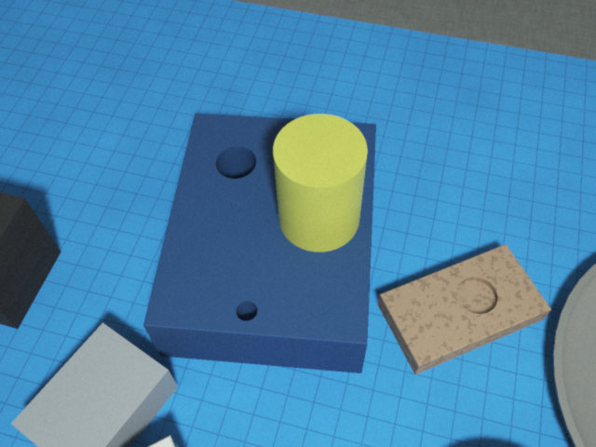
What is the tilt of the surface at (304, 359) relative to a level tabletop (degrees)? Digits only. 90
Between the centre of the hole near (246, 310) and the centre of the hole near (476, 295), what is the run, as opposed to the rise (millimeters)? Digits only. 128
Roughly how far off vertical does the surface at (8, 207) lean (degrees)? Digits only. 90
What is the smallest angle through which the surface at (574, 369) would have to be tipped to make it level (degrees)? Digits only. 19
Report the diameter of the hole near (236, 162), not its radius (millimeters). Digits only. 24
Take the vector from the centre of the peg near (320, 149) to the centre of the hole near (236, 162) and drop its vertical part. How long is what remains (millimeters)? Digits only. 62
